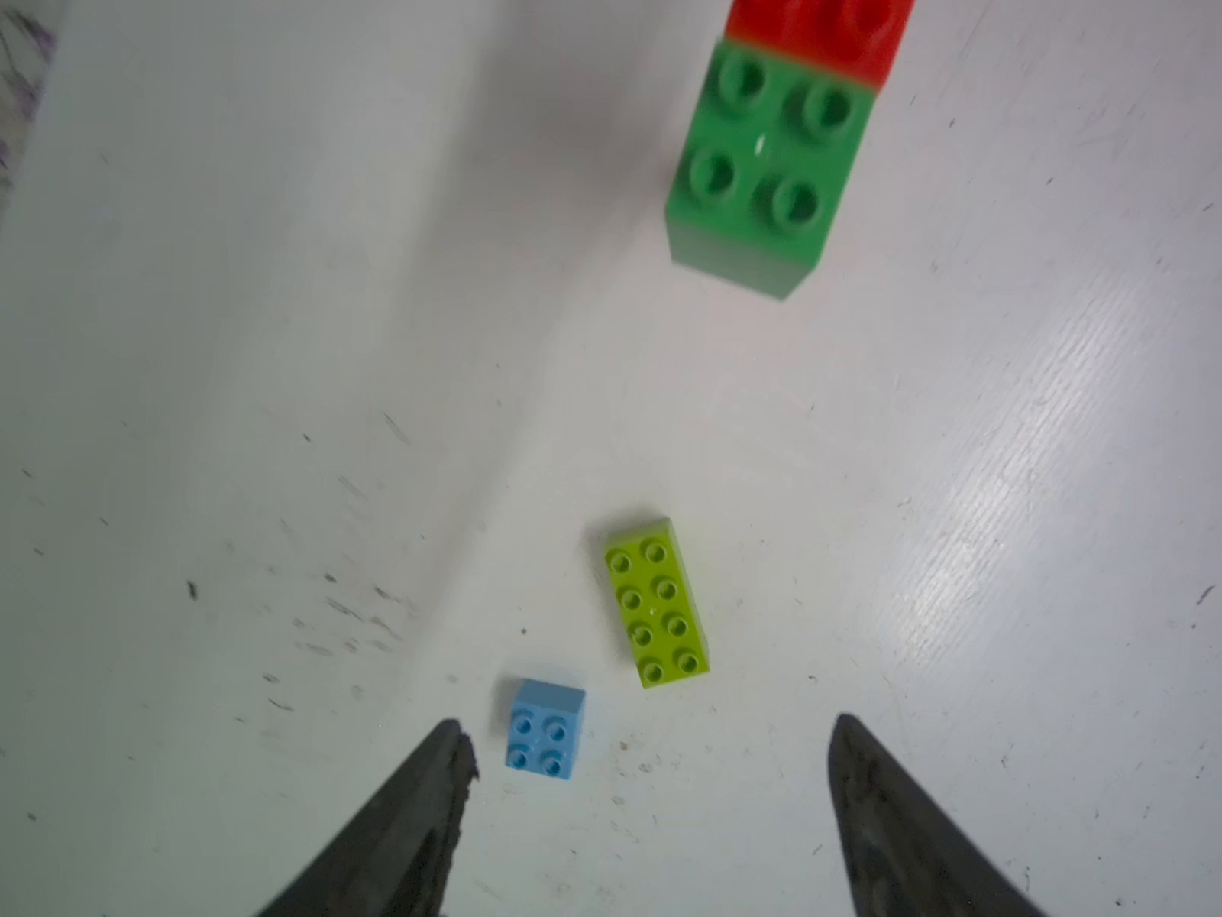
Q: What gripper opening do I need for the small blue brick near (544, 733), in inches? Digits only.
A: 1.3
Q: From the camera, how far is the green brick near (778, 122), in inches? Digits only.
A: 3.6
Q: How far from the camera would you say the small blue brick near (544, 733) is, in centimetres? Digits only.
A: 23.5
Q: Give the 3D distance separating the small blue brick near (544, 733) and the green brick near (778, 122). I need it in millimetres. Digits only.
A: 238
